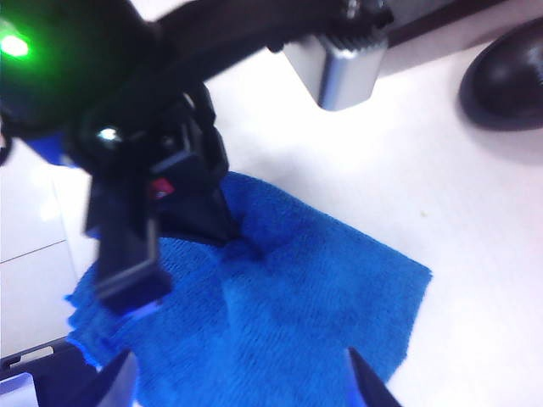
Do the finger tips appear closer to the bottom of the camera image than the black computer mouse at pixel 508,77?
Yes

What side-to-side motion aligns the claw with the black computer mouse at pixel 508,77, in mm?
131 right

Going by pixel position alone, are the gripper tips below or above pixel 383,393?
Above

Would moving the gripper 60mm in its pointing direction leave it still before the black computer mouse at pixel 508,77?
Yes

